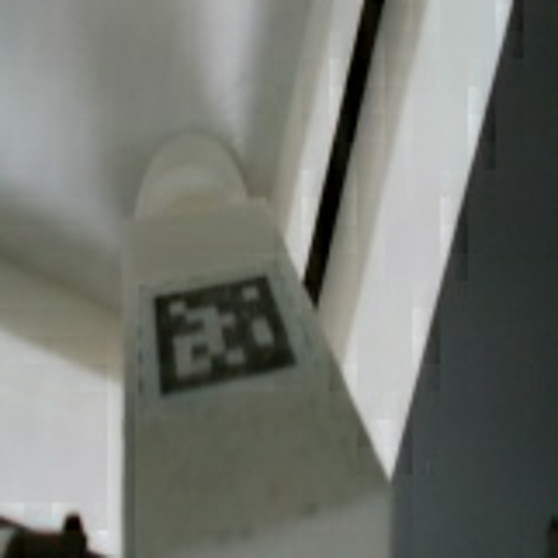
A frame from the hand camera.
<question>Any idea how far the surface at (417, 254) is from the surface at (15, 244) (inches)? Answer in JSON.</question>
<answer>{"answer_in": 4.2}</answer>
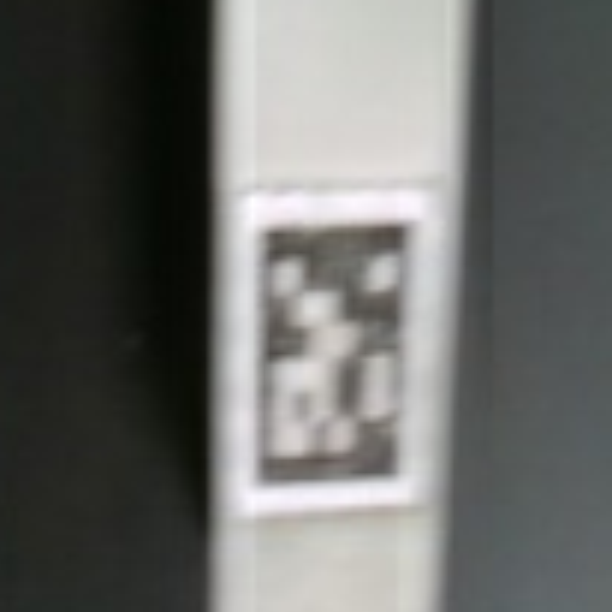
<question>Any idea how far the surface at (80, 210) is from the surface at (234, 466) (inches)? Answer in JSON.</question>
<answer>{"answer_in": 1.5}</answer>
